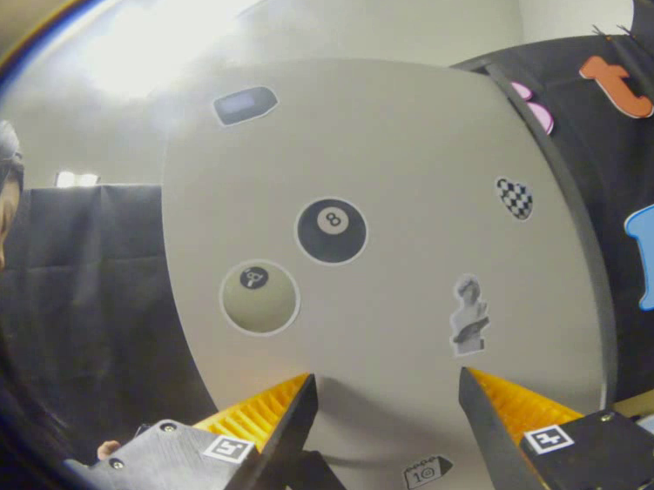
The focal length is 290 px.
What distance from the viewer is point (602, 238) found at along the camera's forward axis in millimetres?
460

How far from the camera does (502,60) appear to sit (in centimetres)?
59.7

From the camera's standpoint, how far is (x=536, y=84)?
53.5cm

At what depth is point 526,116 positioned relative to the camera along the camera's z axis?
9.96 inches

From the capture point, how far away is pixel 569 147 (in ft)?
1.648

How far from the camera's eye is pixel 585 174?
0.479m

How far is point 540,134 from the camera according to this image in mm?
243

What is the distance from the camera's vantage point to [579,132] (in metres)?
0.472

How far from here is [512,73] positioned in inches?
22.96
